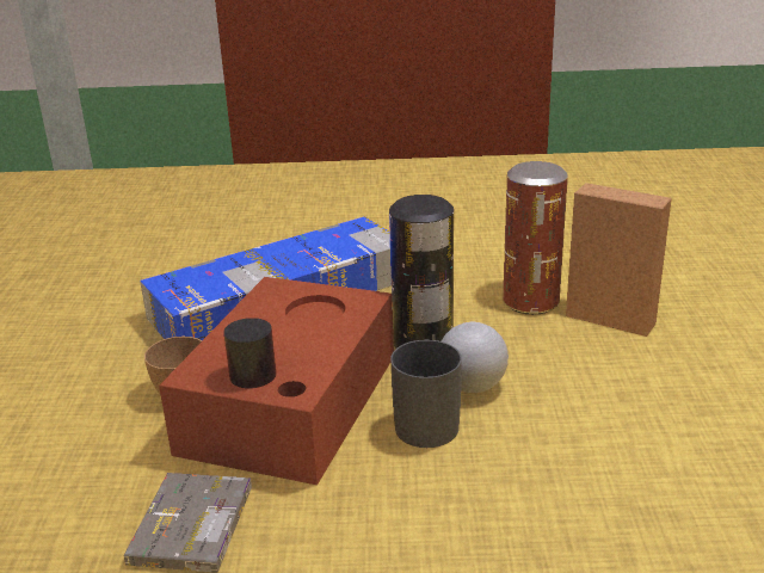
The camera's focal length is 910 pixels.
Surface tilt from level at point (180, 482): 0 deg
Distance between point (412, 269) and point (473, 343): 8 cm
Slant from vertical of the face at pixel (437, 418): 2 deg
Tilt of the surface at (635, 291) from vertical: 0 deg
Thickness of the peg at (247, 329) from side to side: 3 cm
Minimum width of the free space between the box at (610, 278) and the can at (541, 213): 1 cm
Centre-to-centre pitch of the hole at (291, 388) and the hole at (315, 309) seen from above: 11 cm
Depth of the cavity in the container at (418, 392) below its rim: 6 cm
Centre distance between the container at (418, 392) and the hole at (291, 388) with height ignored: 10 cm
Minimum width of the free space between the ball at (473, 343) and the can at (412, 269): 2 cm
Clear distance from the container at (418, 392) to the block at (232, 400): 3 cm
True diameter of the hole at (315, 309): 5 cm
